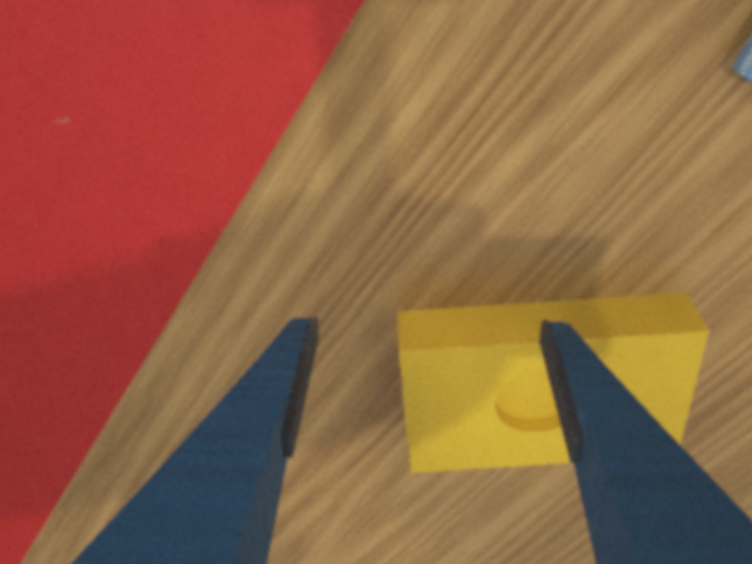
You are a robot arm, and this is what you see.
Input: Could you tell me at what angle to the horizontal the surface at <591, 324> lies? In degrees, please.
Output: 90
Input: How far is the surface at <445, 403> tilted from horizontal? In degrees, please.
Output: 0
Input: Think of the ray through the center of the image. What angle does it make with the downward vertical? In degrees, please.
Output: 39
